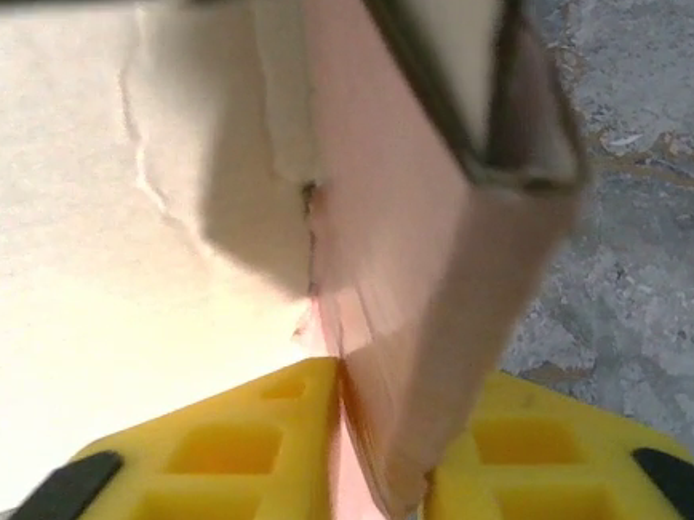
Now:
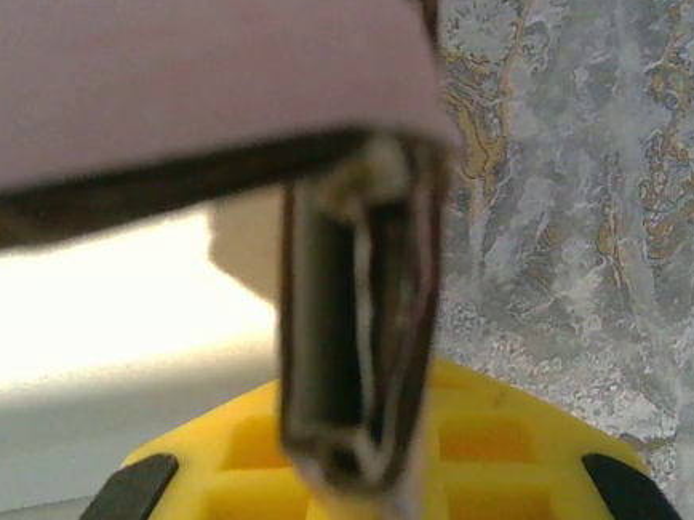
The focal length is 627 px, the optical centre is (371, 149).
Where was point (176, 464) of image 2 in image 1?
on the gripper
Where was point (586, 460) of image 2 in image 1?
on the gripper
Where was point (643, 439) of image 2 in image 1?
[565, 368]
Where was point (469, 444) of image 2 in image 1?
on the gripper
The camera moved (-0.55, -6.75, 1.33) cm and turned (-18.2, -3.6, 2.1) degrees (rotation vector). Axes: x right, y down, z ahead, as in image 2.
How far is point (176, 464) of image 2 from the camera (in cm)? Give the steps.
Same point in image 1: it moves with the camera, so can't triangulate
Depth by eye ~ 6.3 cm
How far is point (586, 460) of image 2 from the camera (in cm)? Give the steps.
Same point in image 1: it moves with the camera, so can't triangulate
Depth by eye ~ 6.2 cm
